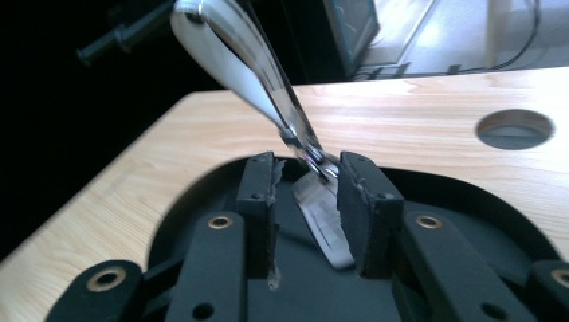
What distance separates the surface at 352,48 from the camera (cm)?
Its depth is about 159.6 cm.
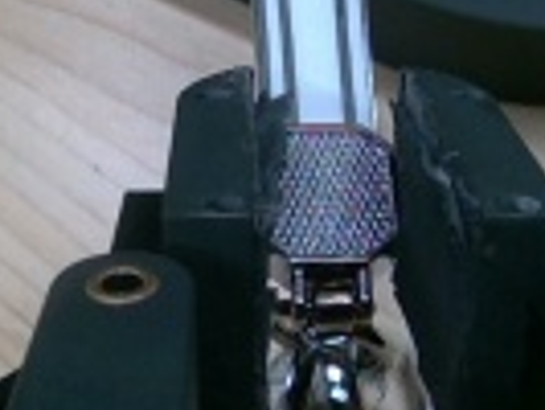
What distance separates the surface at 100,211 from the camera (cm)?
Its depth is about 19.8 cm.
